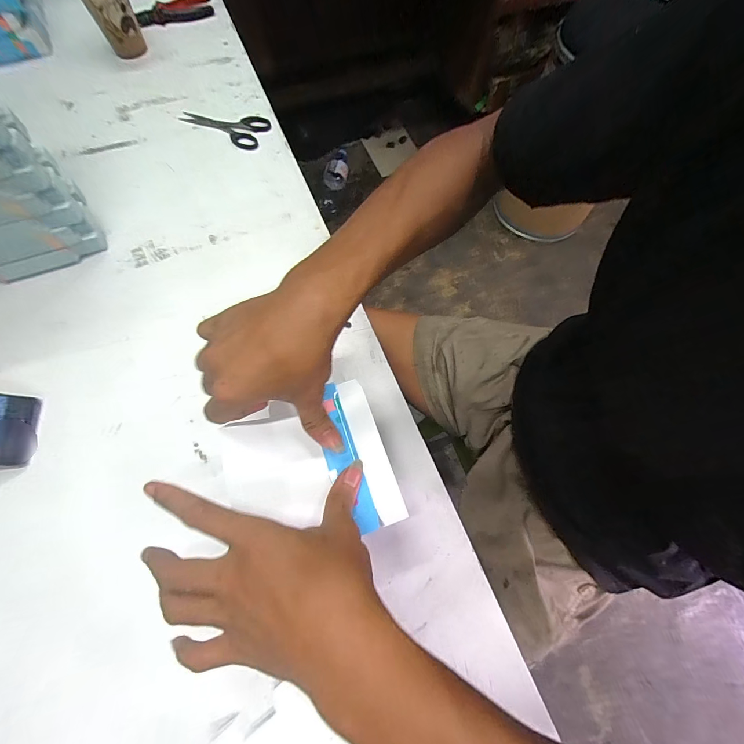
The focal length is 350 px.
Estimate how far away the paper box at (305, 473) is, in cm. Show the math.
Edge pixels: (230, 504), (384, 446)
Real size across the view ≈ 13.5 cm
Size in pixels = √((384 - 230)² + (504 - 446)²) = 165 px
Distance = focal length × real size / size in pixels = 350 × 13.5 / 165 = 28.6 cm
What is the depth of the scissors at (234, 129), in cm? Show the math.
Edge pixels: (179, 120), (271, 125)
Real size across the view ≈ 15.1 cm
Size in pixels = √((271 - 179)² + (125 - 120)²) = 92 px
Distance = focal length × real size / size in pixels = 350 × 15.1 / 92 = 57.4 cm
